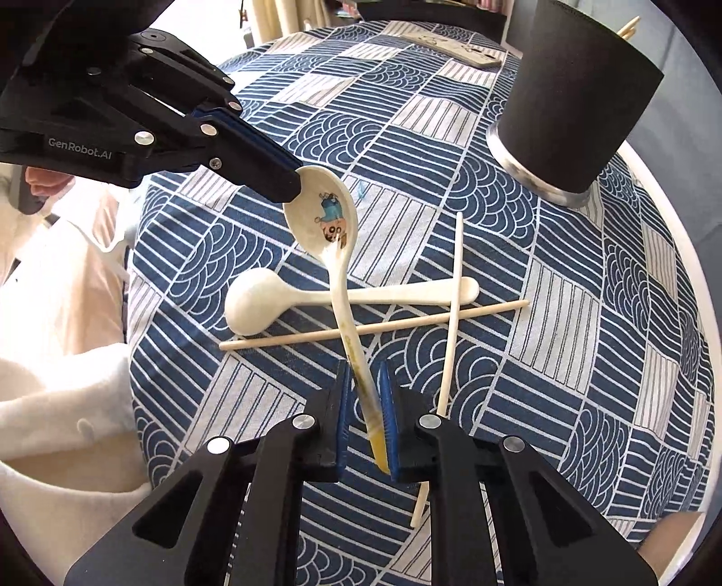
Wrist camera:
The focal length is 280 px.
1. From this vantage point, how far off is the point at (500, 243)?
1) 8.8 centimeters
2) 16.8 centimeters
2
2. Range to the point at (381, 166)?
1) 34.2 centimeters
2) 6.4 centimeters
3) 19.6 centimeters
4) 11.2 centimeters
3
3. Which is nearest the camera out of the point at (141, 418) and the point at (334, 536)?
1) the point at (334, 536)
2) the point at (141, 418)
1
